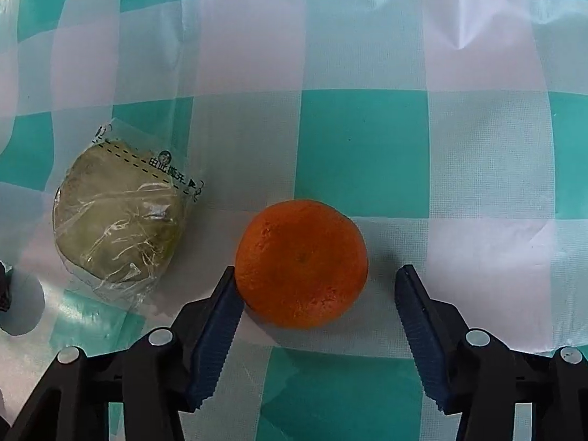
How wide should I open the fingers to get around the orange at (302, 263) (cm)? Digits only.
4.3
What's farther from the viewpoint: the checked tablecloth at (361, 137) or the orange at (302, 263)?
checked tablecloth
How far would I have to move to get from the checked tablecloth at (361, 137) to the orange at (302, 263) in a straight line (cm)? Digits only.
6.6
